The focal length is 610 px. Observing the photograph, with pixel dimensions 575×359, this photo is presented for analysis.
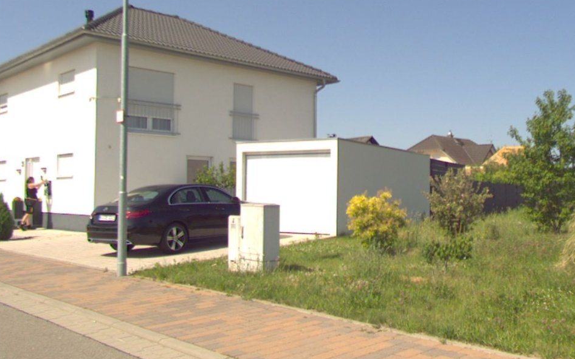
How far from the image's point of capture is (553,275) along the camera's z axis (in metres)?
8.83

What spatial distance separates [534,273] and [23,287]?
755 cm

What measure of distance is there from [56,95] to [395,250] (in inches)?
571

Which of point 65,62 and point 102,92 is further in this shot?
point 65,62

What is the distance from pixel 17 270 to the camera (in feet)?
38.2

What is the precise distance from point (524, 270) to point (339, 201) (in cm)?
693

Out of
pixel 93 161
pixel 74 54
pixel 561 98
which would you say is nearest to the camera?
pixel 561 98

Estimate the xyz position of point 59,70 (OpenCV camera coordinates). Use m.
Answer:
(-7.55, -3.57, 21.44)

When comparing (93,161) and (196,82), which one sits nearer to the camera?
(93,161)

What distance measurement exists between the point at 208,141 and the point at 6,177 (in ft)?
30.1

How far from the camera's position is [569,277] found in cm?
860

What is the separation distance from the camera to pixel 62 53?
20866 mm

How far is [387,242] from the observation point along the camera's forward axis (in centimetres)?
1152

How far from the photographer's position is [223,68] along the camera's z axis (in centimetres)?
2197

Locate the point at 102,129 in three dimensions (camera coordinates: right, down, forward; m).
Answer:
(-5.54, -1.48, 19.28)

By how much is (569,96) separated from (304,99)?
34.0 ft

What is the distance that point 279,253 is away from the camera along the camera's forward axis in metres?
9.41

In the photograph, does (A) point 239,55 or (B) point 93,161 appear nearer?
(B) point 93,161

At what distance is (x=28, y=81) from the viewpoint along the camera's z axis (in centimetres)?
2386

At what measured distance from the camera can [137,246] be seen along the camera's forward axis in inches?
495

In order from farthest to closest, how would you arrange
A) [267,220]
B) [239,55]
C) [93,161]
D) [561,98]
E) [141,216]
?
[239,55], [93,161], [561,98], [141,216], [267,220]

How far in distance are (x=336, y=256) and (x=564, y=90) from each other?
979 centimetres

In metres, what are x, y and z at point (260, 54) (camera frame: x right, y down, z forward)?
(-1.06, -4.99, 25.22)
